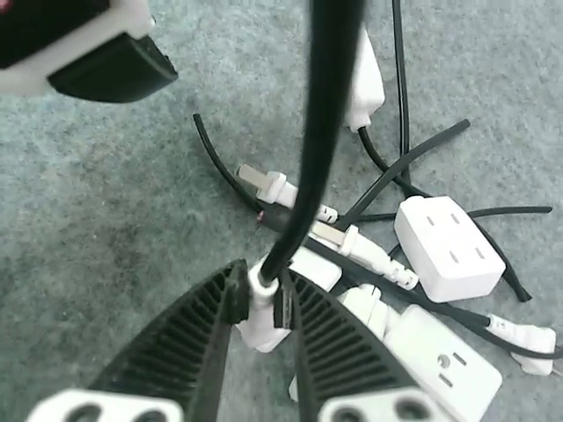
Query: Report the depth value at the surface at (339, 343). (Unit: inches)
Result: About 3.7 in.
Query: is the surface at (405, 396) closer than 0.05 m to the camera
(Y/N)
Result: N
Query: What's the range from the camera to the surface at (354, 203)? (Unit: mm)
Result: 209 mm or so.
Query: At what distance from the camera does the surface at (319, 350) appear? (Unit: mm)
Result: The camera is 93 mm from the surface at (319, 350).
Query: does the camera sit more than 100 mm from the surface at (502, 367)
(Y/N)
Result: Y
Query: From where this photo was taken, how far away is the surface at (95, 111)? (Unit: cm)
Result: 19.3 cm or so.
